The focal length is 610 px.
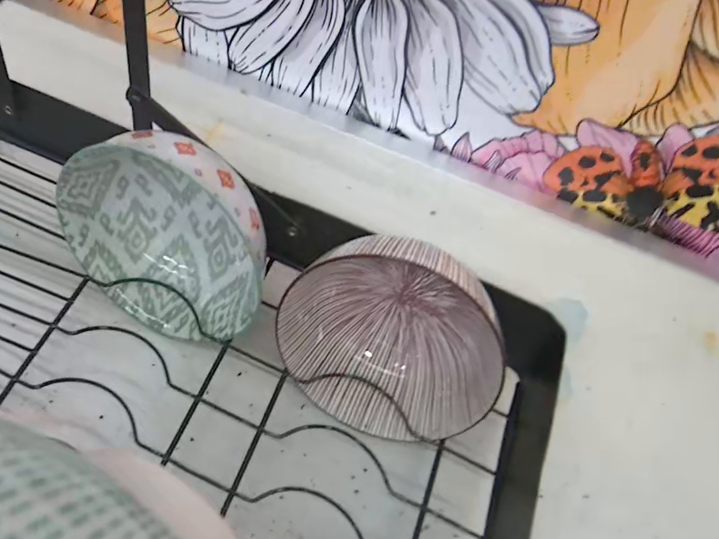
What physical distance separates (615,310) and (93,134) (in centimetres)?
35.9

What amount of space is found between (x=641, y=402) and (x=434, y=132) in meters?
0.248

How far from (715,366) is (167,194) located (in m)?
0.369

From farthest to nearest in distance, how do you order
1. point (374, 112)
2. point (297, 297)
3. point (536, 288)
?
point (374, 112) → point (536, 288) → point (297, 297)

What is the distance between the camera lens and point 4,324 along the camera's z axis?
0.327 m

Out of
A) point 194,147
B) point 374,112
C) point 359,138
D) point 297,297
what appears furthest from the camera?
point 374,112

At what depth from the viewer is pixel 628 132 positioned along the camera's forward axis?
48.6cm

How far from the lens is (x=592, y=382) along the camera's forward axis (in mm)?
409

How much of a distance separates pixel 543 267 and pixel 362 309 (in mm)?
167

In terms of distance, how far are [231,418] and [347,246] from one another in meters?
0.105

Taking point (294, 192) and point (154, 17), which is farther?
point (154, 17)

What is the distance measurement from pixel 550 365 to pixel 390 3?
0.900 ft

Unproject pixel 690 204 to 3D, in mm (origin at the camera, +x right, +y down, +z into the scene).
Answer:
(239, -40, 510)

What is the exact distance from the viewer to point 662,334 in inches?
17.65

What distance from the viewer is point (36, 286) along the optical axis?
0.332 m

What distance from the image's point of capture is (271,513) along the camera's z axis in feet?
0.945

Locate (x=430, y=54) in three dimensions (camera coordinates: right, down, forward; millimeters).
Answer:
(47, -144, 488)

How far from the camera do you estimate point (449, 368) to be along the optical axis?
1.114 feet

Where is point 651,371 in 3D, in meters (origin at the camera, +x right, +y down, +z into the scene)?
(0.184, 0.066, 0.426)

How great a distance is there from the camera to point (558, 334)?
13.23 inches

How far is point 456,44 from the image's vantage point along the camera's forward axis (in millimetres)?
479

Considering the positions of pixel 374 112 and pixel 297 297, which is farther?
pixel 374 112

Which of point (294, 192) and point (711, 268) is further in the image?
point (711, 268)
